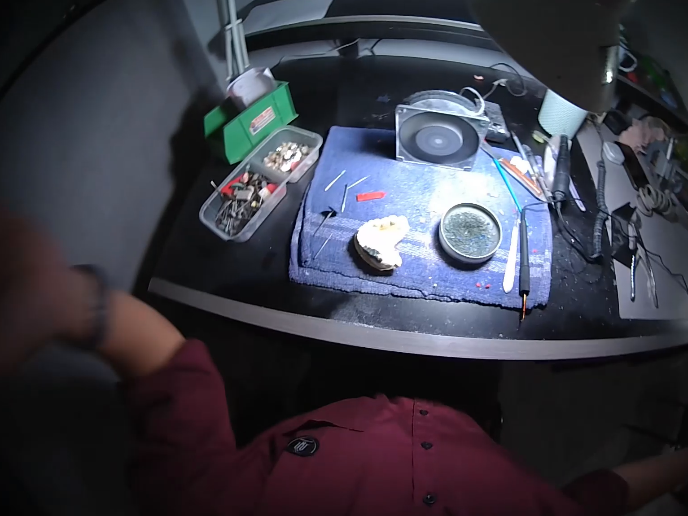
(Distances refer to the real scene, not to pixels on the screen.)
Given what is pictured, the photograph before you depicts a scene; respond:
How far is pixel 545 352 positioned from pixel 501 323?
0.08 m

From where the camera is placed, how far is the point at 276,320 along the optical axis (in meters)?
0.34

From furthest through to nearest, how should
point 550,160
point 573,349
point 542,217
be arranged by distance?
1. point 550,160
2. point 542,217
3. point 573,349

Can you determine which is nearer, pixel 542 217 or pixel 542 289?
pixel 542 289

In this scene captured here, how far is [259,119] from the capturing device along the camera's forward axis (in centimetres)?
44.4

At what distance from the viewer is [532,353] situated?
0.881ft

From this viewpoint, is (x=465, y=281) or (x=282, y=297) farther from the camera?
(x=282, y=297)

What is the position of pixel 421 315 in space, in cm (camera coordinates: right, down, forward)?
(9.2, 6.9, 31.6)

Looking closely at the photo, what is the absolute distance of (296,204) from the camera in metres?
0.41

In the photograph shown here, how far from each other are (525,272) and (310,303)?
0.918 feet

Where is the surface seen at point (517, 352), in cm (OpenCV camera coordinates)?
(20.8, 11.9, 27.4)

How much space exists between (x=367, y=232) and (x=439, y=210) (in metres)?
0.11

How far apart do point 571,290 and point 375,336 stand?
0.28 meters

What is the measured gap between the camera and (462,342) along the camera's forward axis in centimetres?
29.4

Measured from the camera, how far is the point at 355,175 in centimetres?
41.0

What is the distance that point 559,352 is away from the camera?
0.854 feet

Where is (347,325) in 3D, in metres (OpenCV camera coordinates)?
(0.003, 0.081, 0.326)

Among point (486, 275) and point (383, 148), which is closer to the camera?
point (486, 275)

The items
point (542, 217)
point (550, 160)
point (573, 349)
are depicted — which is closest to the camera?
point (573, 349)

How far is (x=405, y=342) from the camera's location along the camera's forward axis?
30.5 centimetres

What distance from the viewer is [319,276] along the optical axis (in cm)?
35.3

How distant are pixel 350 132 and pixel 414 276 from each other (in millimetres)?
276

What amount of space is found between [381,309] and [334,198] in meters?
0.18
